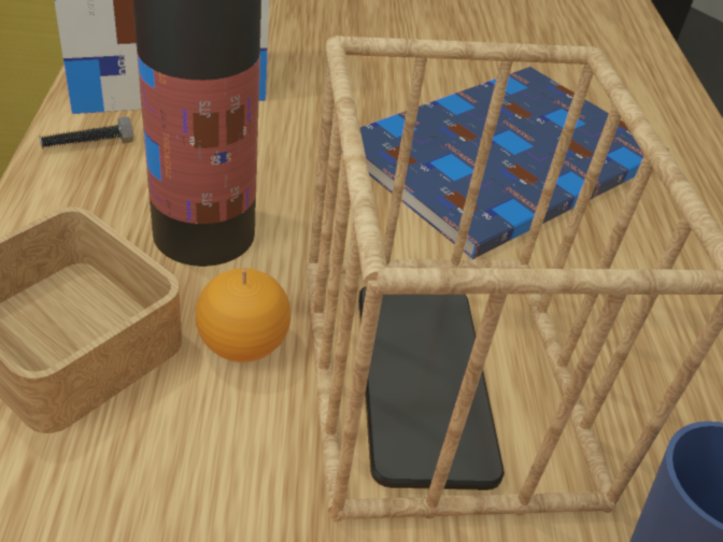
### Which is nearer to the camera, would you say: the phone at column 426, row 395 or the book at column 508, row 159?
the phone

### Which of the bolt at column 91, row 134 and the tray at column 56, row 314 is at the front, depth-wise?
the tray

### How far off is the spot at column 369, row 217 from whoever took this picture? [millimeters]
~343 millimeters

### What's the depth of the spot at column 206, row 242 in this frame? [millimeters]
~561 millimeters

